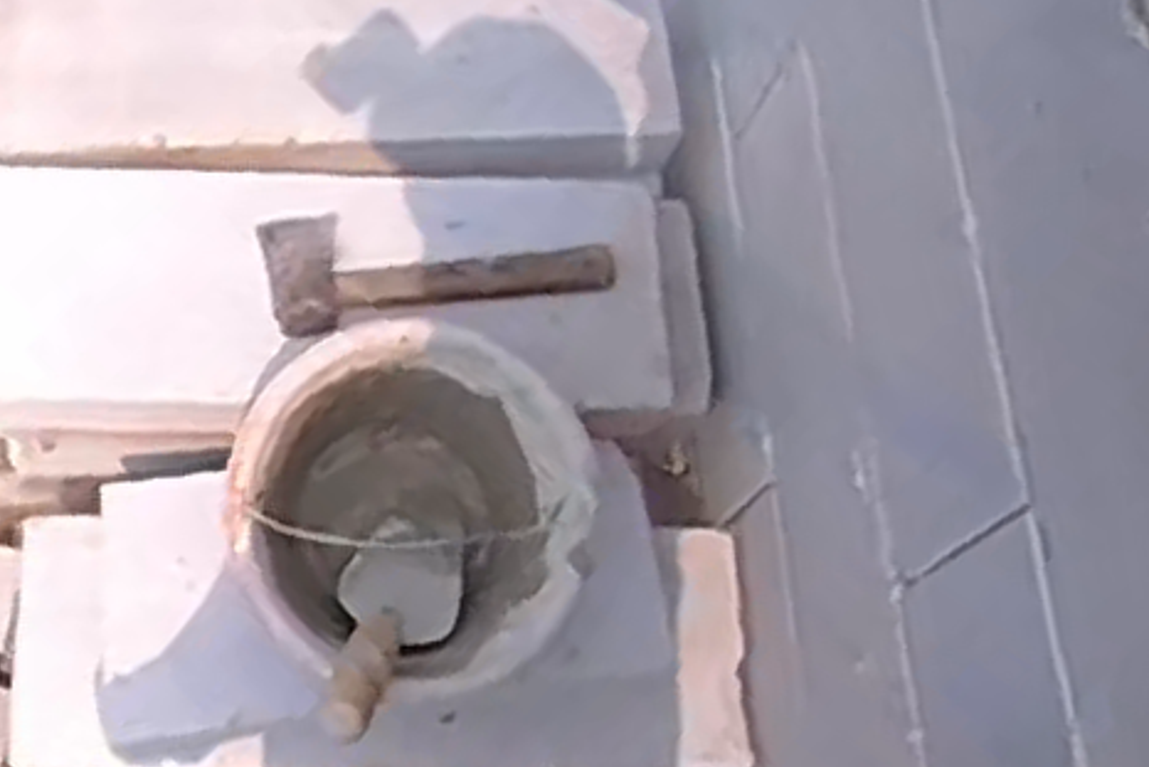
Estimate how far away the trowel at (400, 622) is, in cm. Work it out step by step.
Opposite edges: (372, 544), (359, 738)
Actual span ≈ 13.4 cm
Span in pixels = sqrt((372 - 359)^2 + (738 - 544)^2) = 194 px
Focal length ≈ 1580 px
Depth = focal length * actual span / span in pixels = 1580 * 13.4 / 194 = 109.1 cm
